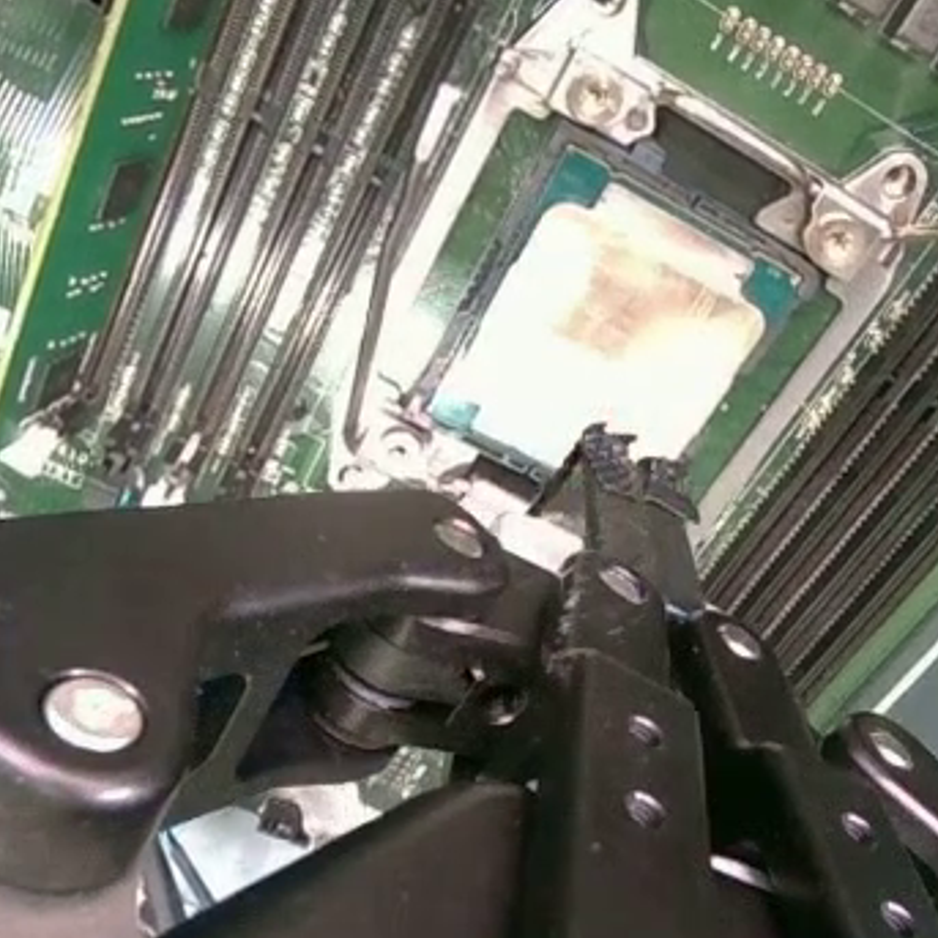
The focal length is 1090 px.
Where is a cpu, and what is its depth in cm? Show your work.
Location: (611, 307)
Opposite edges: (539, 460), (685, 222)
Span in the image = sqrt((685 - 539)**2 + (460 - 222)**2) = 279 px
True span ~ 4.8 cm
Distance from the camera = focal length * true span / span in the image = 1090 * 4.8 / 279 = 18.8 cm
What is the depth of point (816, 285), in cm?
18.3
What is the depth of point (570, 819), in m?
0.08
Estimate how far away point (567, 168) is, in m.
0.17
